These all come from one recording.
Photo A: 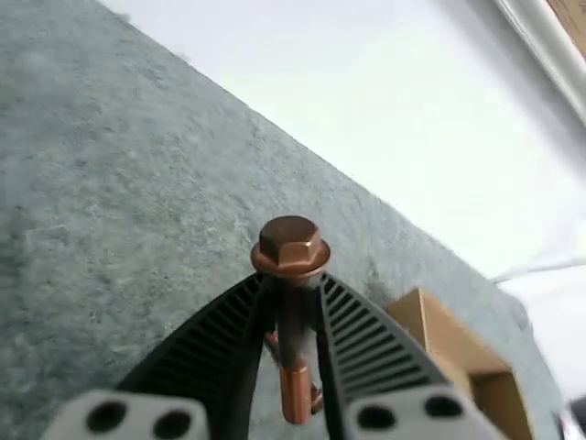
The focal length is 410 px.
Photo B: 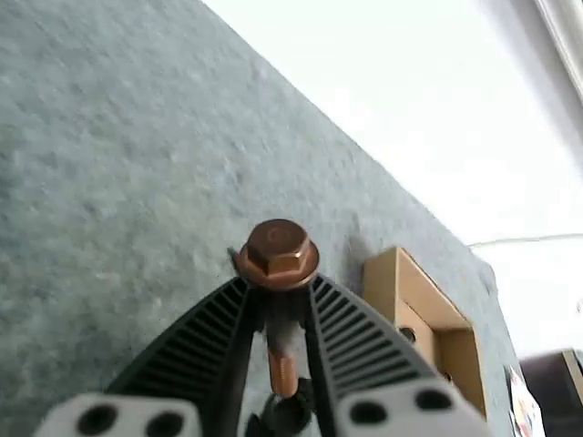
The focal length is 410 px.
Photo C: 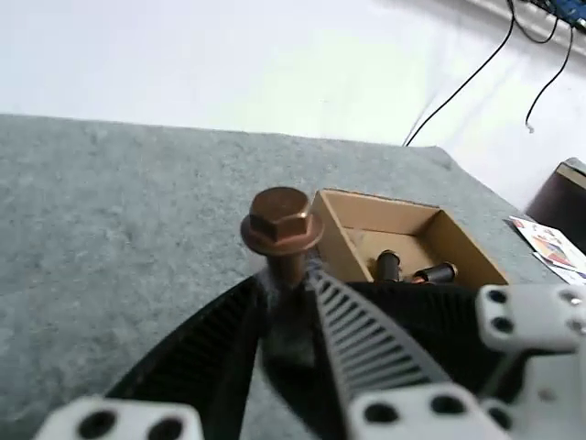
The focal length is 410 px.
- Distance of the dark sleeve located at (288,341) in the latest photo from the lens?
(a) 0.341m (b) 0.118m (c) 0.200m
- b
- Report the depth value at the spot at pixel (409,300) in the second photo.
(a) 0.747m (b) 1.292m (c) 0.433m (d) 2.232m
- c
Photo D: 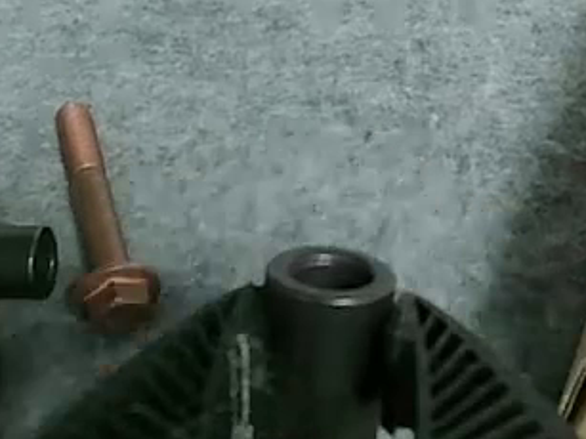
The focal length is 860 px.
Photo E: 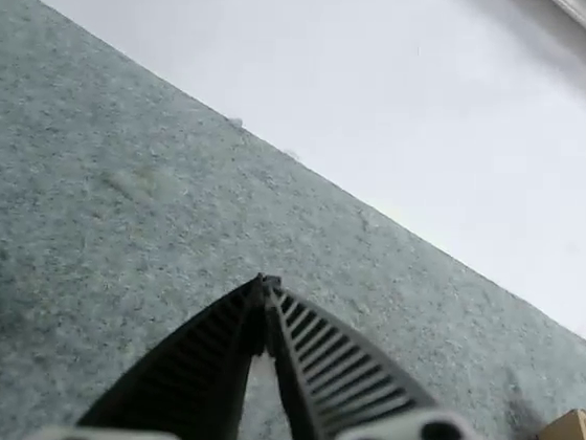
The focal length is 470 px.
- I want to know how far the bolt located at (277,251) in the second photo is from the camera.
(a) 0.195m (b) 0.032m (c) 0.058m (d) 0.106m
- d
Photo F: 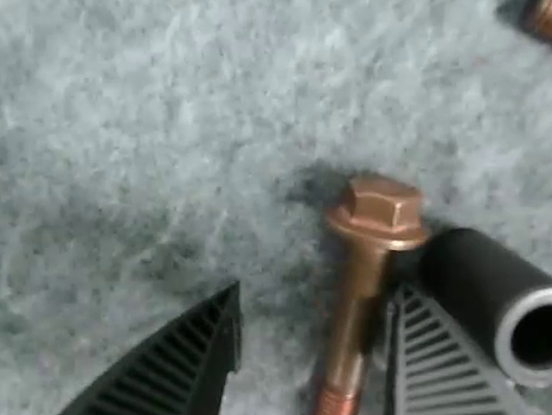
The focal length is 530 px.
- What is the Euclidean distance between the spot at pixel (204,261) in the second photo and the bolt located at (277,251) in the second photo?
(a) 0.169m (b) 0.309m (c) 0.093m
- a
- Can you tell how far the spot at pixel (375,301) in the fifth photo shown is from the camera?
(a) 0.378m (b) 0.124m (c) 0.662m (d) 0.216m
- a
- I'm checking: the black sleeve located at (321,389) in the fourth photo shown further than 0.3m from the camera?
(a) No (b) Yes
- a
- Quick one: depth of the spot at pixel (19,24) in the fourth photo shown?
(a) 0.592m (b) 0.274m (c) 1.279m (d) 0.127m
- b
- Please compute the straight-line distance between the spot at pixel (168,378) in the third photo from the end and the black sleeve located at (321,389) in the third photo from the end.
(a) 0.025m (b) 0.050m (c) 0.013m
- a
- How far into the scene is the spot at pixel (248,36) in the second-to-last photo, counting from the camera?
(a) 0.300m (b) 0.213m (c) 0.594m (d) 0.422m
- d
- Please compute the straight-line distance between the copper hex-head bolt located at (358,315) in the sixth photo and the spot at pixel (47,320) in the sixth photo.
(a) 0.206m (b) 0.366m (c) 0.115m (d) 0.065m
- d
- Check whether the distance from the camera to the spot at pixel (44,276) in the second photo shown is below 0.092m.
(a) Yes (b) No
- b
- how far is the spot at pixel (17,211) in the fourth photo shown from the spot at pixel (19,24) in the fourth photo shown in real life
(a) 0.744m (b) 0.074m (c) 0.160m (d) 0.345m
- b
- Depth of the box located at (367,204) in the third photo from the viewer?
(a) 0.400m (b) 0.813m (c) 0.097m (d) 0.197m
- a
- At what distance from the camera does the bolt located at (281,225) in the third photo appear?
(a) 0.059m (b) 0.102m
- b
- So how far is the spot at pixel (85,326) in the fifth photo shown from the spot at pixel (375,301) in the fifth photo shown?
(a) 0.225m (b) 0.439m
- a
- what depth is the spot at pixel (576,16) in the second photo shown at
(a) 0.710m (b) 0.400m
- b
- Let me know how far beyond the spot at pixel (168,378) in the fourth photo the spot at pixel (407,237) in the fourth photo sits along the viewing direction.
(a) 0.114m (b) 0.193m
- a
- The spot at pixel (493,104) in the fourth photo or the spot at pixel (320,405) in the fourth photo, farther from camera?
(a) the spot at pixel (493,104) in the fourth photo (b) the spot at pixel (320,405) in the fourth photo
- a
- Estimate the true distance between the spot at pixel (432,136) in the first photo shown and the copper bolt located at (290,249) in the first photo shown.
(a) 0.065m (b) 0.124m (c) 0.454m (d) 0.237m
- c
